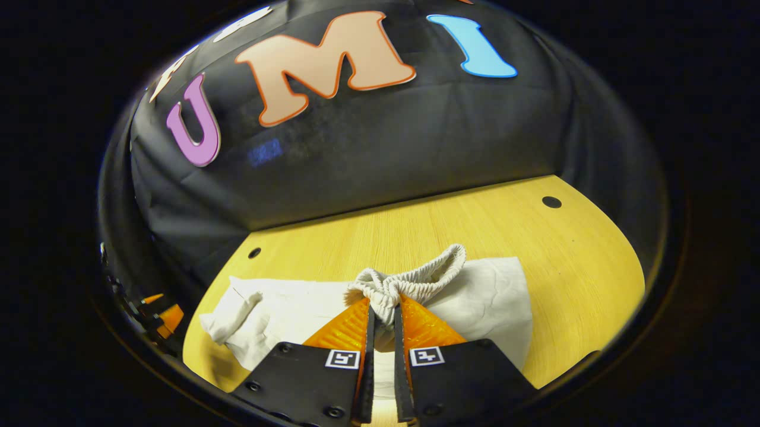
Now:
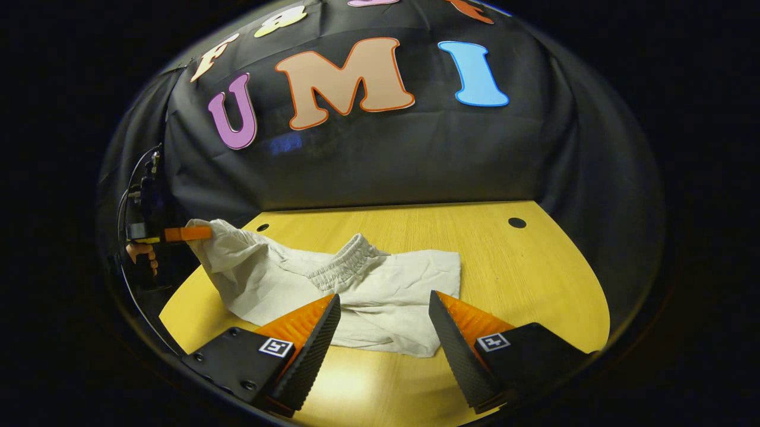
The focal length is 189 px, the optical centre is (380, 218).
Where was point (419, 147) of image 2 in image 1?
[431, 126]
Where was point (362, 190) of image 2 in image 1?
[367, 189]
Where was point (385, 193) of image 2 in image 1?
[396, 189]
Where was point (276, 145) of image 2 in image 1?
[248, 150]
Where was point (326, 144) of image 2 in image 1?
[312, 136]
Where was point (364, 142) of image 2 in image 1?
[362, 126]
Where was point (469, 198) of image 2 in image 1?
[494, 181]
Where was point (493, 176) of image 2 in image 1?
[514, 152]
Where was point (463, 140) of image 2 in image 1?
[478, 114]
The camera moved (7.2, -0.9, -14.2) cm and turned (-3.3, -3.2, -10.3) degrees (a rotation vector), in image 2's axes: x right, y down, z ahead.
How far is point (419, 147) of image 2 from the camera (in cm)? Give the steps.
In image 1: (431, 126)
Lens distortion: too large to triangulate
Depth by eye ≈ 51.4 cm
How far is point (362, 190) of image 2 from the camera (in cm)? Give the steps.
In image 1: (367, 189)
Lens distortion: small
Corrected for the turn = (367, 189) rotated by (3.3, 3.2, 10.3) degrees = (384, 177)
Shift in x = 384 − 362 = 22 px
Pixels from centre = 384 − 380 = 4 px
Depth = (focal length × move right − pixels from centre × move ahead) / shift = (189 × 7.2 − 4 × (-14.2)) / 22 = (1360.8 − (-56.8)) / 22 = 1417.6 / 22 = 64.4 cm
